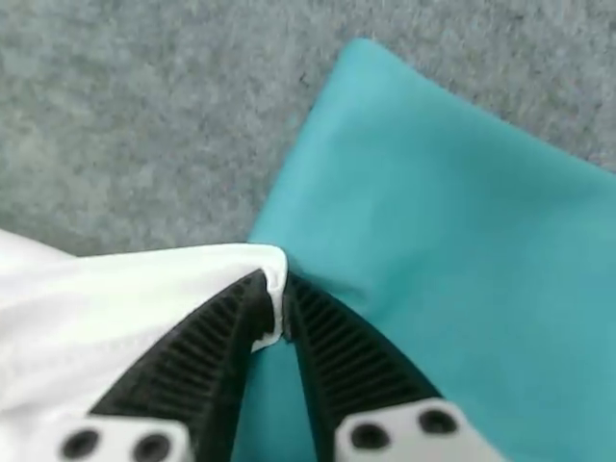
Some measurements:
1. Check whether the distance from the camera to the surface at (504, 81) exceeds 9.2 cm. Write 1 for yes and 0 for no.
1
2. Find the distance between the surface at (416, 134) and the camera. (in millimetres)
Roughly 121 mm.
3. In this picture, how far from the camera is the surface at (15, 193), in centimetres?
Roughly 11.3 cm.
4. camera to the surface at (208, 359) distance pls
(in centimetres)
Roughly 9.3 cm.
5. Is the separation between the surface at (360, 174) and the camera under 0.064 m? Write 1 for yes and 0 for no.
0
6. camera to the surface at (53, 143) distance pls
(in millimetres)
Roughly 114 mm.
